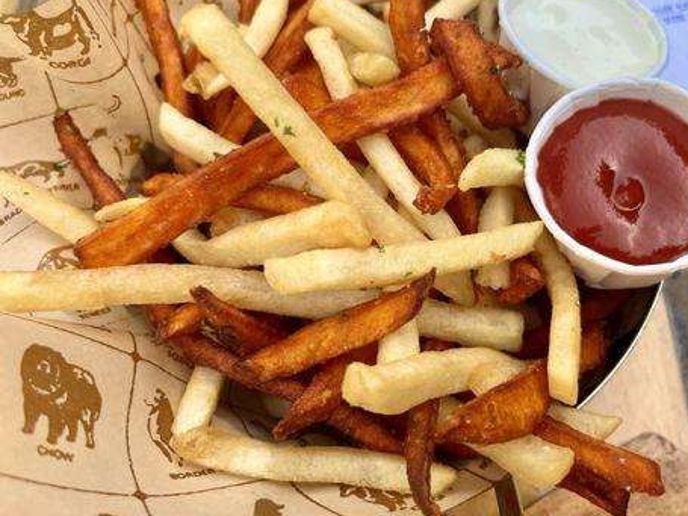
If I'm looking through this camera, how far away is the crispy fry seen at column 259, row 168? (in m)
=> Its depth is about 0.299 meters.
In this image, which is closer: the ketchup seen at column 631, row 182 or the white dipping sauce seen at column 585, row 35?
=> The ketchup is nearer the lens.
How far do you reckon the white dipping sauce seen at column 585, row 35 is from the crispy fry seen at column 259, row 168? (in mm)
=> I'd say 132 millimeters.
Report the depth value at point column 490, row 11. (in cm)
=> Point column 490, row 11 sits about 38.6 centimeters away.
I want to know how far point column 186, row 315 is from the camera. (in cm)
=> Close to 29.5 centimeters.
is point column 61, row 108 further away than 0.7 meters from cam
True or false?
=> false
